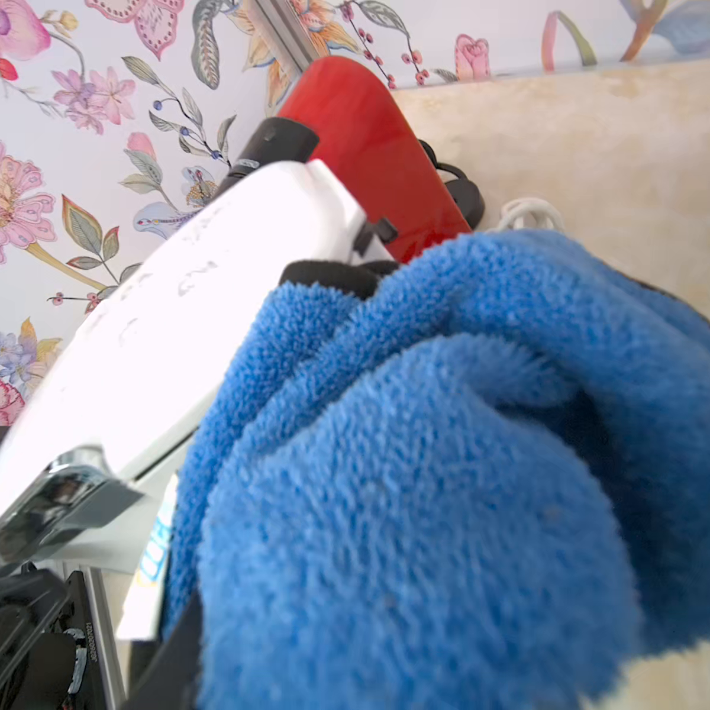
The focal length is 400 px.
(1) Operator here: in the gripper camera, should I jog up or down to aim at the white lid at (160, 344)?
Solution: up
(2) Which way to the white lid at (160, 344) from the tool tip, left or right?
Solution: left
(3) How far ahead, along the approach direction, is the white lid at (160, 344) from the gripper fingers? [cm]
Solution: about 4.8cm
